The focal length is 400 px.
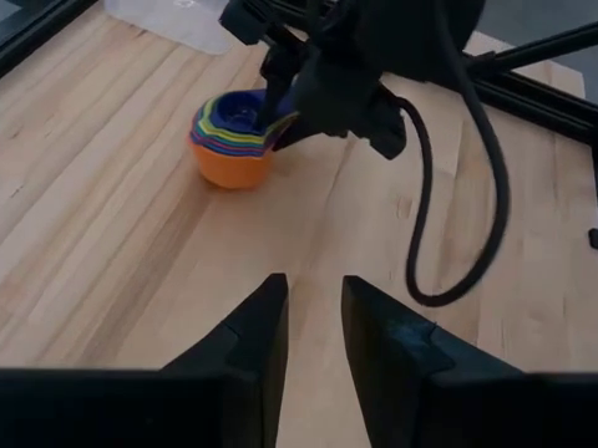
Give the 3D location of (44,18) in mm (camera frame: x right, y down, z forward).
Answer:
(-308, -249, 475)

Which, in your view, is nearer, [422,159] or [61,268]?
[61,268]

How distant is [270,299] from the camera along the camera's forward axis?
0.09m

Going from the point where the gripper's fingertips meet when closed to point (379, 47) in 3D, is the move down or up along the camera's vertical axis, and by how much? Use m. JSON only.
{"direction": "up", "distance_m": 0.118}

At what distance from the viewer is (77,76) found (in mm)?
458

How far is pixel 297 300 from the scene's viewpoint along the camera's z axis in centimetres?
37.7

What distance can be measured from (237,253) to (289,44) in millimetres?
191

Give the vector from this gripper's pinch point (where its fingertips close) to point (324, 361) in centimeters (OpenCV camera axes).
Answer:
(1.6, 10.1, 24.4)

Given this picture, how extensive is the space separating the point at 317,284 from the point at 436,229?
0.16 metres

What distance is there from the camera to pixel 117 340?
324 mm

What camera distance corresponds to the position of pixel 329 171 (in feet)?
1.54

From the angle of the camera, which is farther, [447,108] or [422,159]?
[447,108]

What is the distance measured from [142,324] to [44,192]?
0.541 ft

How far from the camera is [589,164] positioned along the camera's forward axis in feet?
1.90

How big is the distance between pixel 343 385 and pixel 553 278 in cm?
28.3

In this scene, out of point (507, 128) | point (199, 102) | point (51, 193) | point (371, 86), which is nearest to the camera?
point (371, 86)

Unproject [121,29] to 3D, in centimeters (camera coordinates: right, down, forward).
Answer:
(-23.1, -25.4, 51.6)

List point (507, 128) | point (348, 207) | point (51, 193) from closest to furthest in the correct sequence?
point (51, 193) → point (348, 207) → point (507, 128)

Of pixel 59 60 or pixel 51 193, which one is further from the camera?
pixel 59 60

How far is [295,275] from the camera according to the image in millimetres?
390

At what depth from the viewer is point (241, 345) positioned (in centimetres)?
6.5

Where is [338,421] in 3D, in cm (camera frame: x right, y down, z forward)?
(3.2, 16.3, 33.0)

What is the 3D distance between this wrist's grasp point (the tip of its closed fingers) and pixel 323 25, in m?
0.25

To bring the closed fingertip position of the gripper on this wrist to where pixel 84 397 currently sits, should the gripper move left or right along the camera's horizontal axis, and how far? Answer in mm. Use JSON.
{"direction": "left", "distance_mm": 25}

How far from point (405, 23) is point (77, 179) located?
1.089ft

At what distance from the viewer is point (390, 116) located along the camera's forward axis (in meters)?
0.33

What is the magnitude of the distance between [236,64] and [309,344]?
0.37 meters
